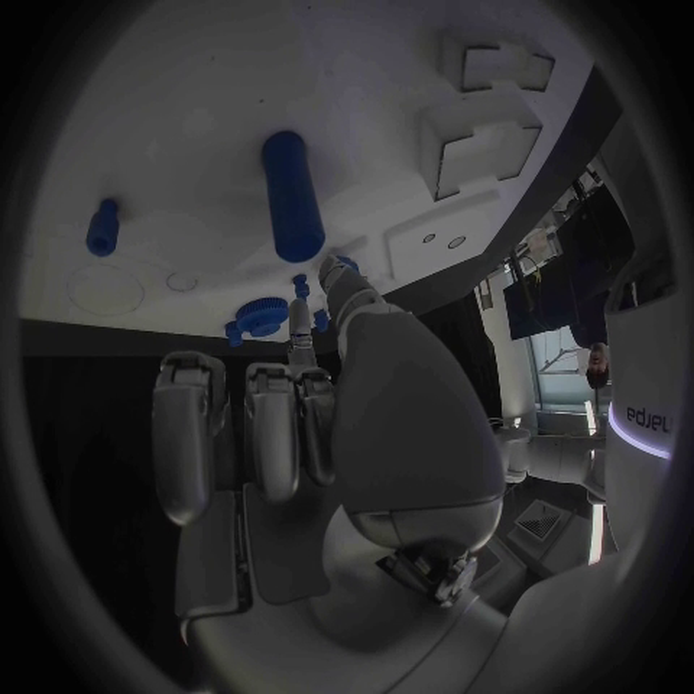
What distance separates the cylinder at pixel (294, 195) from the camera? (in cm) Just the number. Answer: 5.1
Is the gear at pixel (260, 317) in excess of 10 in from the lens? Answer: nope
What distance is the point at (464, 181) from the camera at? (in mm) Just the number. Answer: 87
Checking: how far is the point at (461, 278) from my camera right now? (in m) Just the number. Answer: 0.376
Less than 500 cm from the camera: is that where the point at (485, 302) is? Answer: yep
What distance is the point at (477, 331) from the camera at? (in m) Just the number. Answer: 1.474
